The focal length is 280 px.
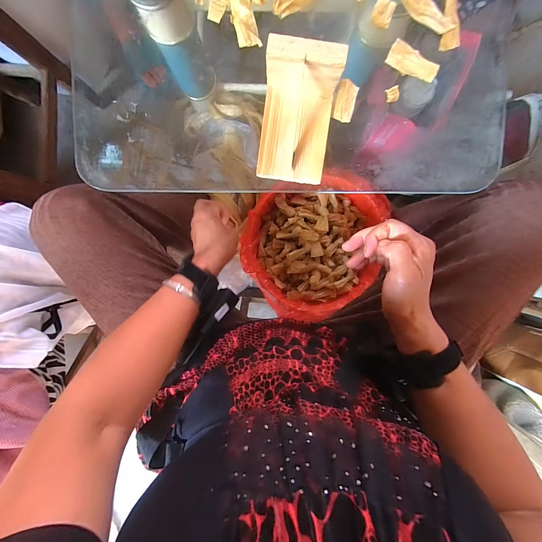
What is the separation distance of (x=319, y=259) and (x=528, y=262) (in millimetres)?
308

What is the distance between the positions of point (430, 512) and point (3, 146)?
45.80 inches

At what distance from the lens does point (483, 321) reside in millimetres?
324

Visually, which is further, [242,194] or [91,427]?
[242,194]

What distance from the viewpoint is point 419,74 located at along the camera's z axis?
0.310 m

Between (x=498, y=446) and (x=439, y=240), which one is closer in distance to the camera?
(x=498, y=446)

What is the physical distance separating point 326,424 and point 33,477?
8.36 inches

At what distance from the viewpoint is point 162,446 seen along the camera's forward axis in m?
0.335

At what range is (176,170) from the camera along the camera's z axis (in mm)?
326

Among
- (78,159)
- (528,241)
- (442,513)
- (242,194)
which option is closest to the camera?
(442,513)

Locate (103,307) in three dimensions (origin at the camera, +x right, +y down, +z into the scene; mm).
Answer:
(-215, 47, 357)

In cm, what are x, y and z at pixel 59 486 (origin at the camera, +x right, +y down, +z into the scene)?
(-14.6, 14.8, 19.2)

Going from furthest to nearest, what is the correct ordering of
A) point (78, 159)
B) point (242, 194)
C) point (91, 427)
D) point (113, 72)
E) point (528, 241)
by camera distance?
point (113, 72) → point (242, 194) → point (78, 159) → point (528, 241) → point (91, 427)

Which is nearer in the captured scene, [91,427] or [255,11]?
[91,427]

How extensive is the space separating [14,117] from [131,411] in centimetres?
94.7

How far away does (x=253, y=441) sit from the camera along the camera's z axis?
0.638ft

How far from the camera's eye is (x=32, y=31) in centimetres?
54.7

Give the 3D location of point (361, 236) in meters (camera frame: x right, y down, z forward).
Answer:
(0.102, -0.040, 0.315)

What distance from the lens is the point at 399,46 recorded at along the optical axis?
0.300m

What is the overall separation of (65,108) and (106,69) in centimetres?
21.2

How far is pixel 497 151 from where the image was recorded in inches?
12.59

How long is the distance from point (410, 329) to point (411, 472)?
0.129 m

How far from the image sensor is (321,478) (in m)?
0.182
